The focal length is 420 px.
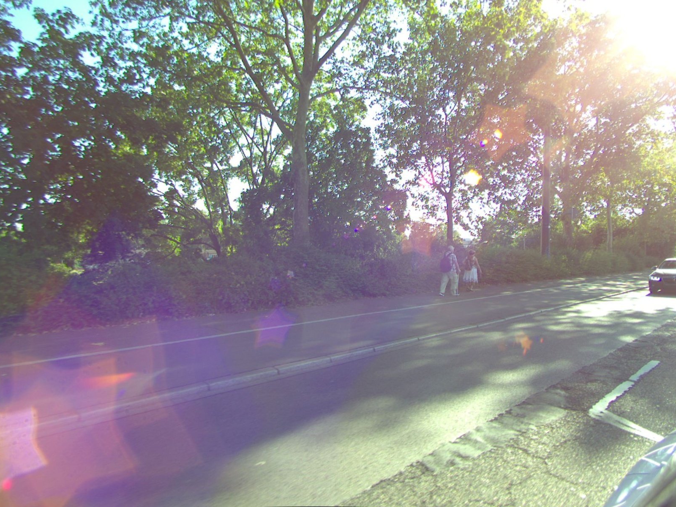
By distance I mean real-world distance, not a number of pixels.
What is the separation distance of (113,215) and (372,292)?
7.59 m

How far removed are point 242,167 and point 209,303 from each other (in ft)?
59.8

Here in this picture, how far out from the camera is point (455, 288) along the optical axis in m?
14.5

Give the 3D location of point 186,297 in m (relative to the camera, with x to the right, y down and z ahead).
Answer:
(-3.31, 0.92, 8.96)

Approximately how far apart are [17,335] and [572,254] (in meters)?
28.0

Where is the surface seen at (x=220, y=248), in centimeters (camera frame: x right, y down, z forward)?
(-571, -25, 2012)

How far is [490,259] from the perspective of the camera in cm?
1804

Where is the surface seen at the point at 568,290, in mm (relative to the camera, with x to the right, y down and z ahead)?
(8616, 1325, 16188)

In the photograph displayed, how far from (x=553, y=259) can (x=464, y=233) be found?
7.69m

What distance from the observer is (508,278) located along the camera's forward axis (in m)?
19.9

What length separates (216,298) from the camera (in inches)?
370

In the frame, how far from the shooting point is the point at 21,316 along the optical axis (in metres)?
6.79

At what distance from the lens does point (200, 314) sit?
8.93m

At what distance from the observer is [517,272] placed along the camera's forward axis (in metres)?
20.0

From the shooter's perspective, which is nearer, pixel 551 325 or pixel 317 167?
pixel 551 325

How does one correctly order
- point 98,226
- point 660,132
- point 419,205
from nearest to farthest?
point 98,226, point 419,205, point 660,132

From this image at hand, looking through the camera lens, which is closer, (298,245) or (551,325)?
(551,325)

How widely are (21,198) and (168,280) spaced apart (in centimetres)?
441

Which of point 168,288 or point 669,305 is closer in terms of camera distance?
point 168,288

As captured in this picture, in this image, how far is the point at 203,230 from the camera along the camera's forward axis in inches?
855

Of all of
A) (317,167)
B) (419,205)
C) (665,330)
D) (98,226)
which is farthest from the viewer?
(419,205)

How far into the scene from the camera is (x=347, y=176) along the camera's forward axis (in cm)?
1368

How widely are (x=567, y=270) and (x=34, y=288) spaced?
83.7ft
